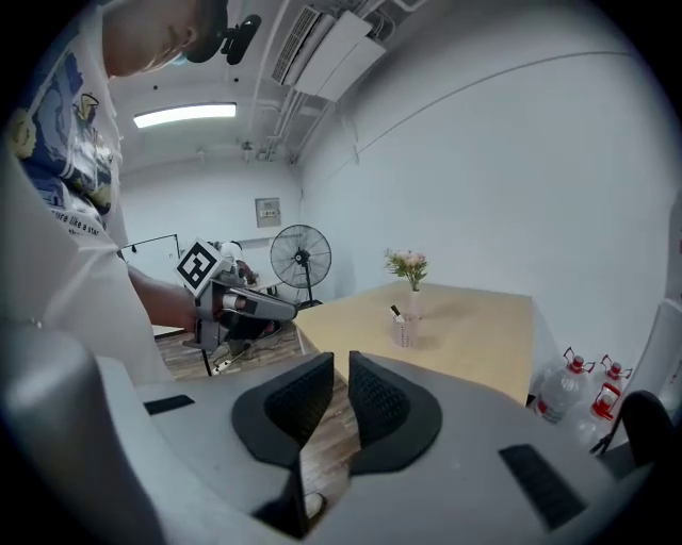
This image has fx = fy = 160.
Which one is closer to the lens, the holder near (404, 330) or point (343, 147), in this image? holder near (404, 330)
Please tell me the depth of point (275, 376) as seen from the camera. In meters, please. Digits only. 0.07
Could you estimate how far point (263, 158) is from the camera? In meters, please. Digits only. 2.49
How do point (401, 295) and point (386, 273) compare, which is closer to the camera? point (401, 295)
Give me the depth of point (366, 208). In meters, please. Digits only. 1.63
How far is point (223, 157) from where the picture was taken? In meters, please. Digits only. 2.14
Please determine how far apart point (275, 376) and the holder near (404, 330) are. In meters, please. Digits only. 0.48
